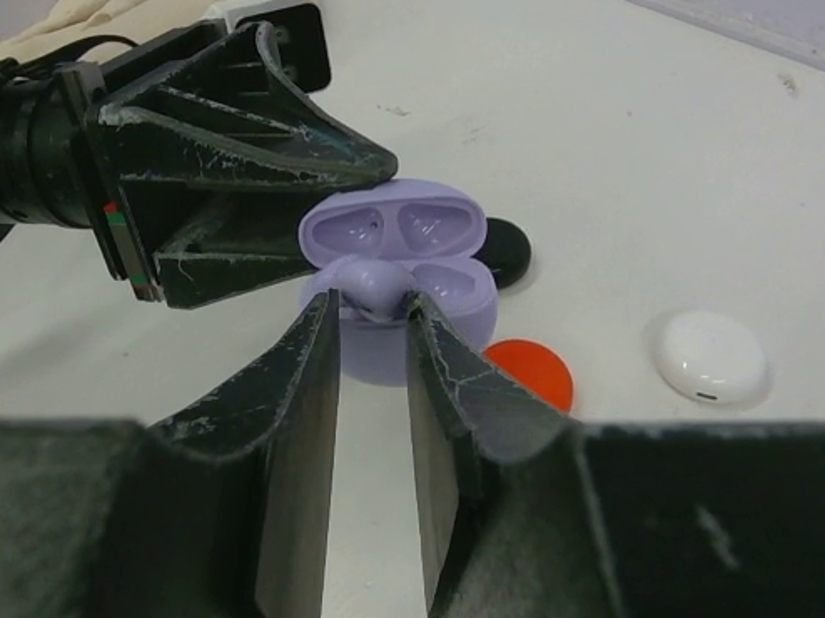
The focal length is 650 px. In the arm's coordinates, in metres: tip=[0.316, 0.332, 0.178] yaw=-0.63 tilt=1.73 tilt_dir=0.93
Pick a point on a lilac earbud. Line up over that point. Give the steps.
Lilac earbud: at (381, 289)
Where the gripper would land: (374, 320)
Error right in the picture ≈ 0.002 m
Error up in the picture ≈ 0.004 m
Picture right, in the arm's axes = (cos(yaw), sin(yaw)) = (cos(-0.63), sin(-0.63)) = (0.808, -0.589)
Picture up, in the arm's axes = (-sin(yaw), cos(yaw)) = (0.589, 0.808)
Move = error right · picture right + error up · picture up = 0.002 · (0.808, -0.589) + 0.004 · (0.589, 0.808) = (0.004, 0.002) m
Goal = tip + move = (0.316, 0.332) + (0.004, 0.002) = (0.320, 0.334) m
Distance to move = √(0.004² + 0.002²) = 0.004 m
Lined up before the move (within 0.02 m)? 0.004 < 0.02, so yes
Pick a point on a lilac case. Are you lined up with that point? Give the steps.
Lilac case: at (401, 227)
Where the gripper would land: (374, 320)
Error right in the picture ≈ 0.008 m
Error up in the picture ≈ 0.023 m
Picture right, in the arm's axes = (cos(yaw), sin(yaw)) = (cos(-0.63), sin(-0.63)) = (0.808, -0.589)
Picture up, in the arm's axes = (-sin(yaw), cos(yaw)) = (0.589, 0.808)
Move = error right · picture right + error up · picture up = 0.008 · (0.808, -0.589) + 0.023 · (0.589, 0.808) = (0.020, 0.014) m
Goal = tip + move = (0.316, 0.332) + (0.020, 0.014) = (0.336, 0.346) m
Distance to move = √(0.020² + 0.014²) = 0.024 m
Lined up (within 0.02 m)? 0.024 ≥ 0.02, so no
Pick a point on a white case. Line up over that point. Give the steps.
White case: at (710, 356)
Where the gripper would land: (374, 320)
Error right in the picture ≈ 0.146 m
Error up in the picture ≈ 0.084 m, after correcting for the viewing angle (in raw pixels, the point is below the landing spot)
Picture right, in the arm's axes = (cos(yaw), sin(yaw)) = (cos(-0.63), sin(-0.63)) = (0.808, -0.589)
Picture up, in the arm's axes = (-sin(yaw), cos(yaw)) = (0.589, 0.808)
Move = error right · picture right + error up · picture up = 0.146 · (0.808, -0.589) + 0.084 · (0.589, 0.808) = (0.167, -0.018) m
Goal = tip + move = (0.316, 0.332) + (0.167, -0.018) = (0.483, 0.314) m
Distance to move = √(0.167² + (-0.018)²) = 0.168 m
Lined up before the move (within 0.02 m)? 0.168 ≥ 0.02, so no
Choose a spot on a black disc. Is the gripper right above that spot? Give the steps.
Black disc: at (510, 253)
Where the gripper would land: (374, 320)
Error right in the picture ≈ 0.064 m
Error up in the picture ≈ 0.160 m
Picture right, in the arm's axes = (cos(yaw), sin(yaw)) = (cos(-0.63), sin(-0.63)) = (0.808, -0.589)
Picture up, in the arm's axes = (-sin(yaw), cos(yaw)) = (0.589, 0.808)
Move = error right · picture right + error up · picture up = 0.064 · (0.808, -0.589) + 0.160 · (0.589, 0.808) = (0.146, 0.092) m
Goal = tip + move = (0.316, 0.332) + (0.146, 0.092) = (0.462, 0.424) m
Distance to move = √(0.146² + 0.092²) = 0.173 m
Lined up (within 0.02 m)? 0.173 ≥ 0.02, so no
